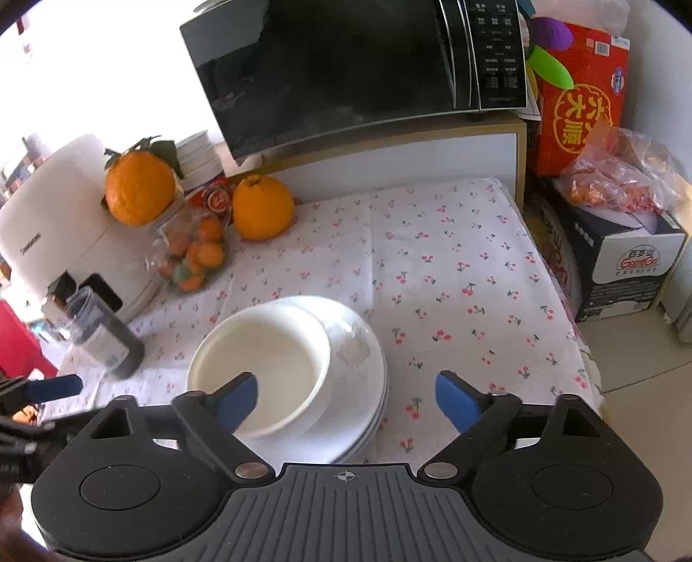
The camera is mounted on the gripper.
(1) Give me the depth of the spot at [521, 322]. Reply in plain English.
Solution: That's 11.1 in.
(2) Tell me the depth offset from the spot at [483, 242] to the spot at [474, 179]. Reply in plain English.
Solution: I'd say 3.6 in.
(3) Tell me if the spot at [95, 122] is beyond 10 in from the camera. True or false?
Solution: True.
(4) Out of the spot at [376, 451] and the spot at [157, 320], which one is the farther away? Reply in plain English.
Solution: The spot at [157, 320] is deeper.
(5) Distance of the spot at [500, 309] from the lens? Reply in plain English.
Solution: Depth: 11.8 in.
(6) I'm wondering how far the spot at [376, 451] is from the spot at [521, 322]. Reply in plain English.
Solution: Estimated: 7.2 in.
(7) Estimate the distance that separates the spot at [483, 242] and the spot at [474, 179]. Reply in plain English.
Solution: Best guess: 6.1 in.
